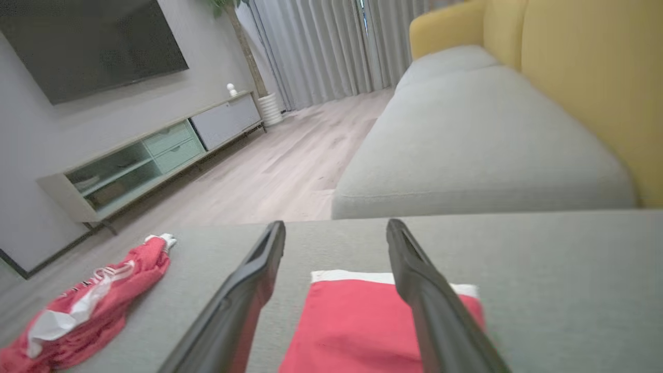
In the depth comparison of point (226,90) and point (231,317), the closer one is point (231,317).
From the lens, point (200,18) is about 2.7 metres away.
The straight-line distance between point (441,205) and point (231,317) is 0.5 metres.
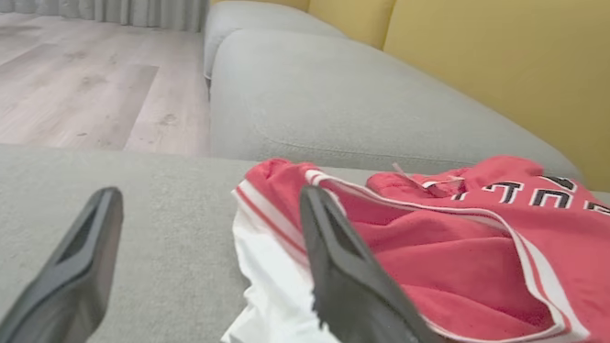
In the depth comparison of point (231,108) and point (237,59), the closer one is point (231,108).
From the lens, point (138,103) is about 1.7 metres away.
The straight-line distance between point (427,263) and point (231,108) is 0.6 metres.
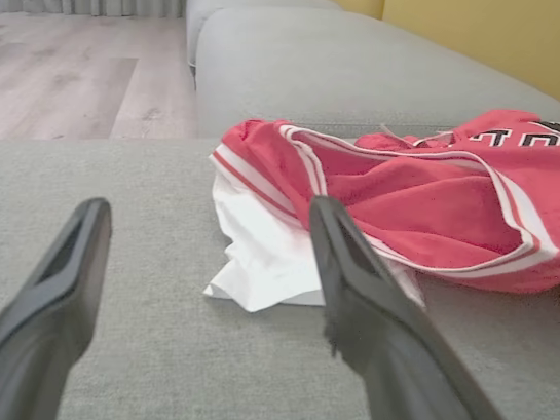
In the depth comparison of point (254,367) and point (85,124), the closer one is point (254,367).
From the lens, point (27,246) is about 0.3 metres away.
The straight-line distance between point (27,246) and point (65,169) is 0.1 metres.
